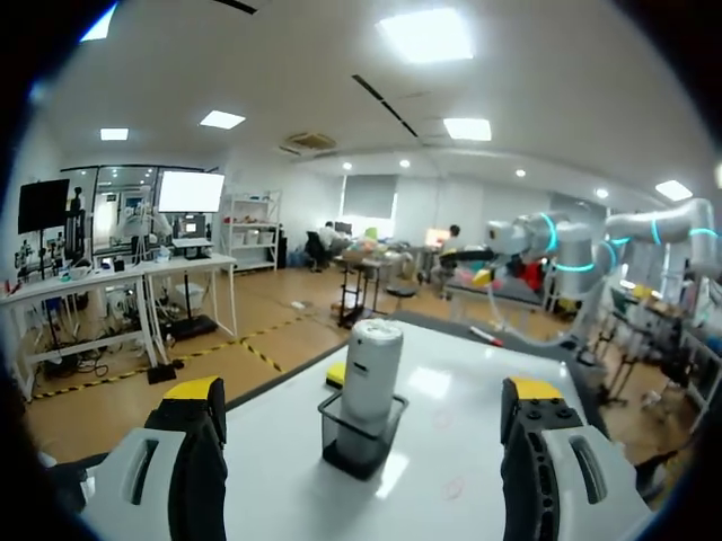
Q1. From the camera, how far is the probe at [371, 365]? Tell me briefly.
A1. 0.19 m or so.

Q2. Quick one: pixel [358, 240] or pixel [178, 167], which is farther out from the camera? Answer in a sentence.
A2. Pixel [178, 167] is the farther one.

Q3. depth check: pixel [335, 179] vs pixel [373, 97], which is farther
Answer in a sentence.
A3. My answer is pixel [335, 179].

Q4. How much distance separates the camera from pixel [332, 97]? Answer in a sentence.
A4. The depth is 2.23 m.

